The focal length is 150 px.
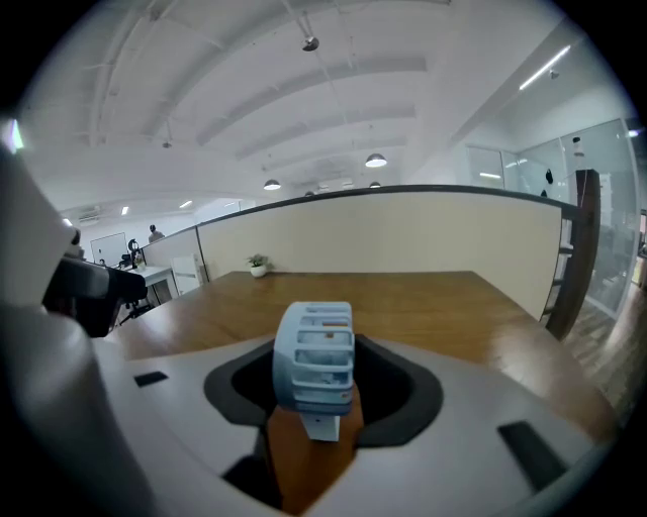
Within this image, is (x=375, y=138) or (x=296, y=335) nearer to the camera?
(x=296, y=335)

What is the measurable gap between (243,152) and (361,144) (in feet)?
11.410

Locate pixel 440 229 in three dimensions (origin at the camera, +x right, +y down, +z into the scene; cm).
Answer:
(34.5, -9.0, 39.5)

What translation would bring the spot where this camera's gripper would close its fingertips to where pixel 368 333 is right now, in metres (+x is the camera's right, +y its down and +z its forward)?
(0.076, 0.070, 0.125)

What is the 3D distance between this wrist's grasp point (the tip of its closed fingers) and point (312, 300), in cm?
25.8

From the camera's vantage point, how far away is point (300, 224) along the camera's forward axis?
52.2 centimetres

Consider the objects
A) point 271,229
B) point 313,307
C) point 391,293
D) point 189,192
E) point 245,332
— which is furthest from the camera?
point 189,192

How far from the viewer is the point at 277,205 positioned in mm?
529

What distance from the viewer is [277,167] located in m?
4.536

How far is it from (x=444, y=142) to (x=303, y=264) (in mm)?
3522

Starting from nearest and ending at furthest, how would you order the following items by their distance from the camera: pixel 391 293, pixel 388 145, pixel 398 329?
pixel 398 329
pixel 391 293
pixel 388 145

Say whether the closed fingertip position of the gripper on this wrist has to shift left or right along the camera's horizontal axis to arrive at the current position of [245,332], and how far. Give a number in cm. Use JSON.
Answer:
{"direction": "left", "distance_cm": 14.7}

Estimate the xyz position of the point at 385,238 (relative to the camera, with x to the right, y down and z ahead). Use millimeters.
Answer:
(184, -63, 452)

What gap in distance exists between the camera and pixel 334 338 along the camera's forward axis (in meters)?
0.082

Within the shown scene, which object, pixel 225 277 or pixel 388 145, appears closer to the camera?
pixel 225 277

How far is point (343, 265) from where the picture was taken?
51.4 centimetres

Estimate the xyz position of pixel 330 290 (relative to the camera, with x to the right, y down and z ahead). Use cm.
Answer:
(1.1, 8.4, 40.4)

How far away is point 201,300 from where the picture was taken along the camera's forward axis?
0.390m

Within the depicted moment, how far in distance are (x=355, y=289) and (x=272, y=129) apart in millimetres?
4483

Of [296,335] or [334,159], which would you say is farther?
[334,159]

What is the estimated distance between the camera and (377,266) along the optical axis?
0.479 m

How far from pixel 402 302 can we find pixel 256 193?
587.1cm

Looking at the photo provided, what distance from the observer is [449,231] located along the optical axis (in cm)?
38.7

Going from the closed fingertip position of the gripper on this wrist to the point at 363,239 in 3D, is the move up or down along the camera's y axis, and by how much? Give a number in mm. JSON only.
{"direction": "up", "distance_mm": 115}

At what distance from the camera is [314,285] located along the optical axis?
446 mm

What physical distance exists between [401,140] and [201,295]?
531.9cm

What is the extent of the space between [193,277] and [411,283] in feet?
3.390
